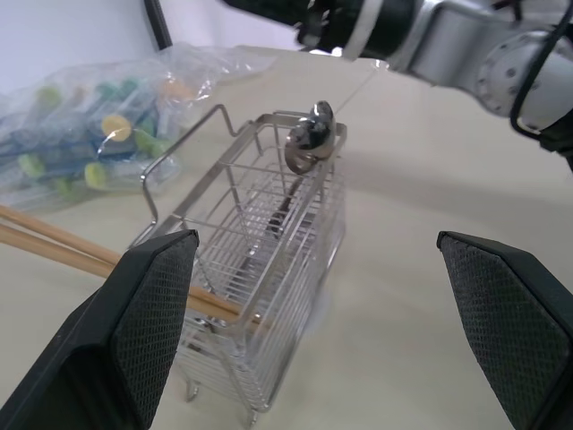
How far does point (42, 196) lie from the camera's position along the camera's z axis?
47.3 centimetres

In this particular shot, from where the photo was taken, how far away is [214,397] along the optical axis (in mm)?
269

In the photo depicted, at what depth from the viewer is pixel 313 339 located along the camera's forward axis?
0.299 metres

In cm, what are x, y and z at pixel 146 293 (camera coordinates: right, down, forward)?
(-2.7, 1.5, 6.8)

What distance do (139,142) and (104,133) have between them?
42 millimetres

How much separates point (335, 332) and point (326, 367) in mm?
31

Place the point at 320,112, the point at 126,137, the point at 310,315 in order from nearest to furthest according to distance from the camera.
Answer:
the point at 320,112 < the point at 310,315 < the point at 126,137

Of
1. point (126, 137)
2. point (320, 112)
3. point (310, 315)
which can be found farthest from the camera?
point (126, 137)

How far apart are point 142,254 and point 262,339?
0.154m

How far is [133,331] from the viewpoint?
0.063 m

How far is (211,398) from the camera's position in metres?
0.269

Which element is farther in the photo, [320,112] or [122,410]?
[320,112]

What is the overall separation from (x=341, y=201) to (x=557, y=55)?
178 millimetres

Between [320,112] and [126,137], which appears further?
[126,137]

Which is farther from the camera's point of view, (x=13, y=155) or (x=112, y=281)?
(x=13, y=155)

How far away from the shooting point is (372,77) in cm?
65.2

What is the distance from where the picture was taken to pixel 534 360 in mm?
64

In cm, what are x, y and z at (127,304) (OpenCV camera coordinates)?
(-2.8, 1.5, 6.3)

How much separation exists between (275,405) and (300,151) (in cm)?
18.7

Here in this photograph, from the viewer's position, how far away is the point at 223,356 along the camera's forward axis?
18.8 centimetres

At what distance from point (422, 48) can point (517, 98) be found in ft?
0.237

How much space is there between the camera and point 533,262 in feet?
0.240

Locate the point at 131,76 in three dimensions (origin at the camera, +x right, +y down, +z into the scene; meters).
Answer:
(-0.229, -0.208, 0.519)
